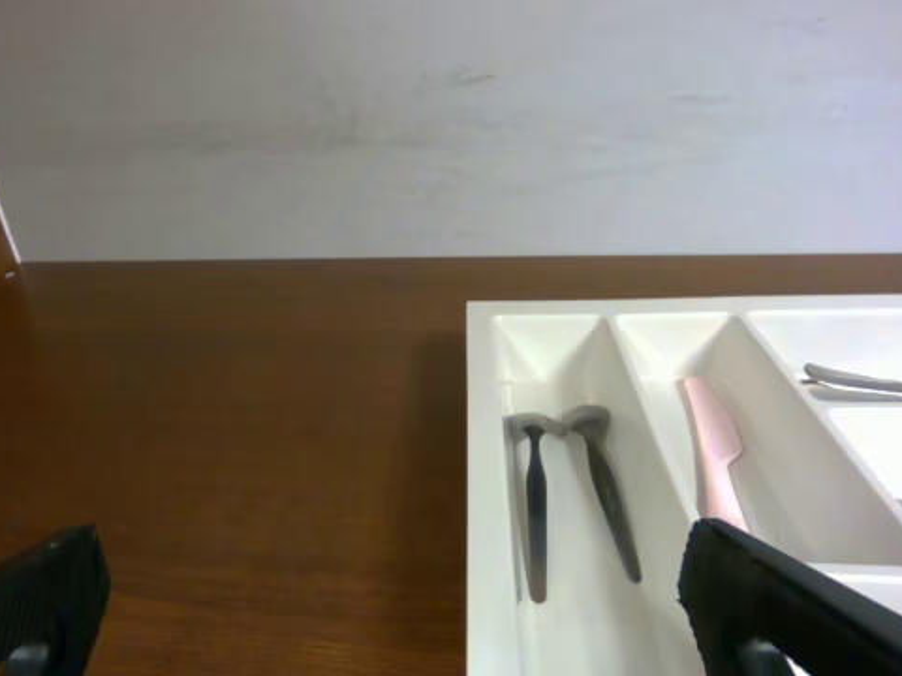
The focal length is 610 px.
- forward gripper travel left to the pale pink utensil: 22.5 cm.
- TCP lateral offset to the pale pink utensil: 18.6 cm to the right.
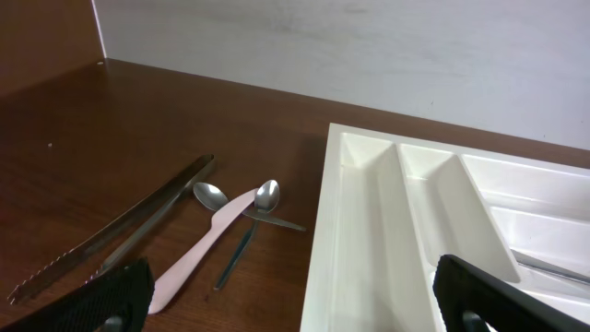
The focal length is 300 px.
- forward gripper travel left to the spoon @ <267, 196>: 21.1 cm.
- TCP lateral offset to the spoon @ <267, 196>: 3.1 cm to the left.
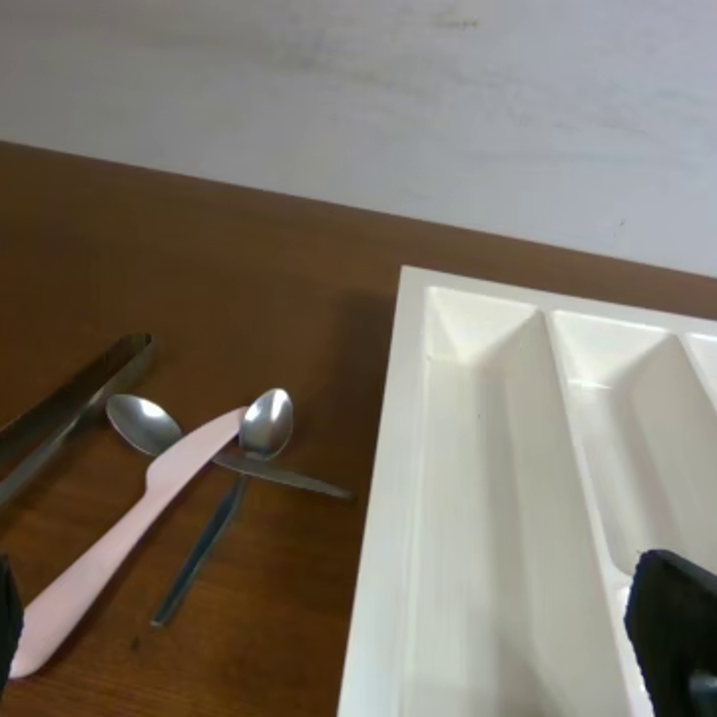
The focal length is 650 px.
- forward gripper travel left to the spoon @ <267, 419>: 21.3 cm.
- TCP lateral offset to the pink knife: 10.6 cm to the left.
